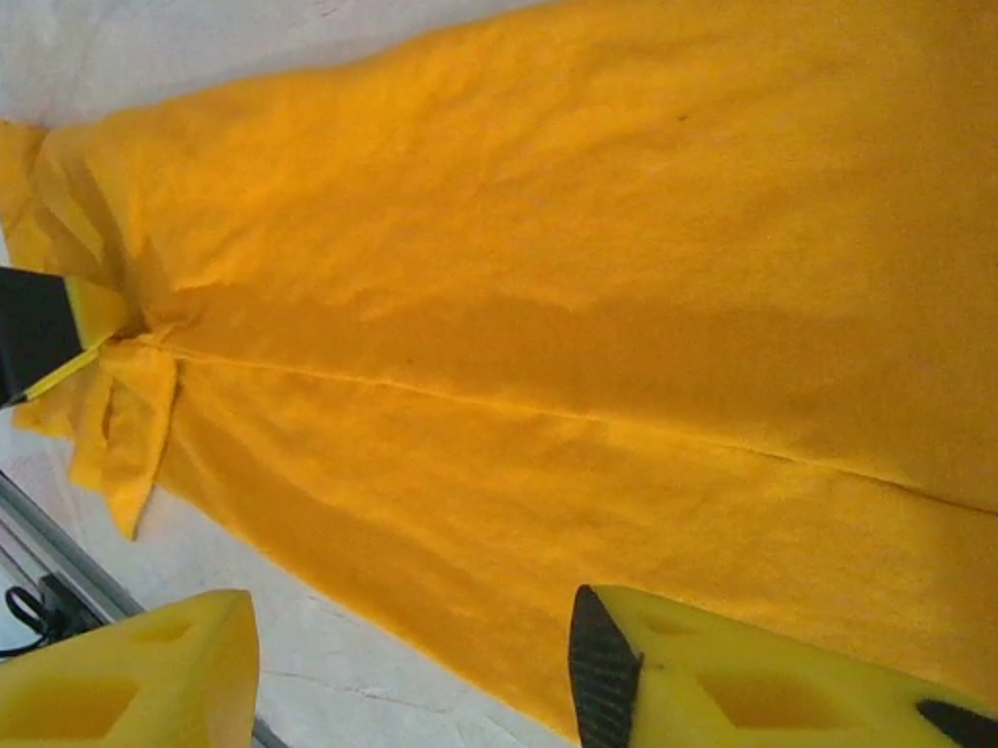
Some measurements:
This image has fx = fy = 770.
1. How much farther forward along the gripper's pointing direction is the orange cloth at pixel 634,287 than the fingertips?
4.6 inches
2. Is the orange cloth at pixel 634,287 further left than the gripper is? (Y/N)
N
